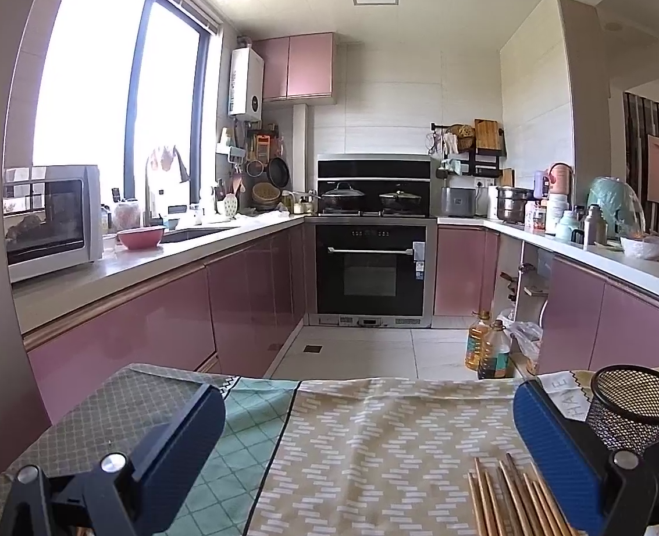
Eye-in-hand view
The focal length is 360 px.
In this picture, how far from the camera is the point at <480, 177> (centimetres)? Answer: About 271.4 centimetres.
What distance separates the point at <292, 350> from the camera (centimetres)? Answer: 222.7 centimetres or so.
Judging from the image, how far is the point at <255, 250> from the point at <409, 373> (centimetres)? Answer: It's about 105.2 centimetres.
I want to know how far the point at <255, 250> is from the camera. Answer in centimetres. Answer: I'd estimate 164.8 centimetres.
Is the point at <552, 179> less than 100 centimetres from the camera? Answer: No.
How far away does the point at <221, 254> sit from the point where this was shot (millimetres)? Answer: Its depth is about 1286 millimetres.
